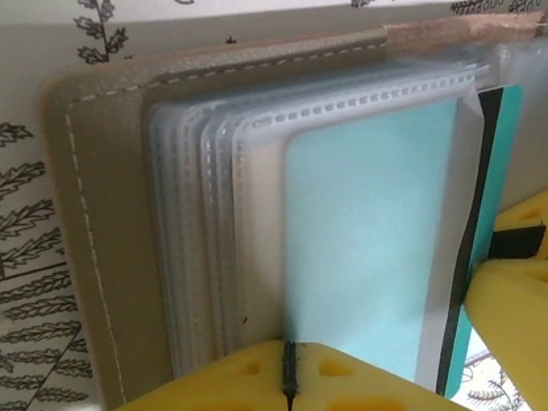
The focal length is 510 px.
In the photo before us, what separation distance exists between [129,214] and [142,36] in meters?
0.026

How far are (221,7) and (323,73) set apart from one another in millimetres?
21

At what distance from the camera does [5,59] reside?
65mm

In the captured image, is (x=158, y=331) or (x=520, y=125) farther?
(x=520, y=125)

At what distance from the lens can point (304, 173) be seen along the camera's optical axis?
0.266 feet

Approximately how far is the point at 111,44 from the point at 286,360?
0.054m

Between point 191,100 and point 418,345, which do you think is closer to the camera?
point 191,100

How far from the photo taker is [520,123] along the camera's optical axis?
0.372ft

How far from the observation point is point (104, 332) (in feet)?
0.281

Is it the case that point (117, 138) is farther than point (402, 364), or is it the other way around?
point (402, 364)

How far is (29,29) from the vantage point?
64mm

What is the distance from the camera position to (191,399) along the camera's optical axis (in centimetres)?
7.2

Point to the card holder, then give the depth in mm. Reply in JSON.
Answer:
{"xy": [104, 194], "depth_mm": 76}

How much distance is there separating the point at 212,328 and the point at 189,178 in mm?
29

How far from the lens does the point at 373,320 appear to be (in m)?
0.105

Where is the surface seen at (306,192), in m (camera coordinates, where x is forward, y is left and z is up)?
(0.083, -0.005, 0.002)

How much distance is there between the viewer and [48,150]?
0.071m

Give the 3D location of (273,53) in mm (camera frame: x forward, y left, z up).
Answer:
(82, 0, 25)

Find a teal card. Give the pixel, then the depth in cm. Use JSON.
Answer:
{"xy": [366, 245], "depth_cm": 9.5}
